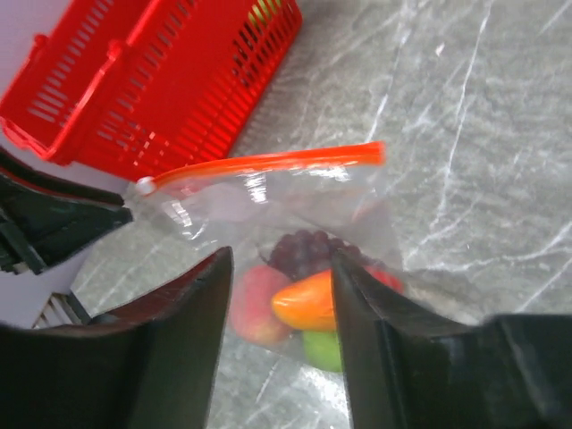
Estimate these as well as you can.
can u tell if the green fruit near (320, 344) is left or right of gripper Right, judging by the image.
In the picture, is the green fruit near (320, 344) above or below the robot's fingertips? In the picture, the green fruit near (320, 344) is below the robot's fingertips.
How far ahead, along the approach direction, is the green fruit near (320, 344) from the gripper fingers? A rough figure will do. That'd be 3 cm.
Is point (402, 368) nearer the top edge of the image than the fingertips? No.
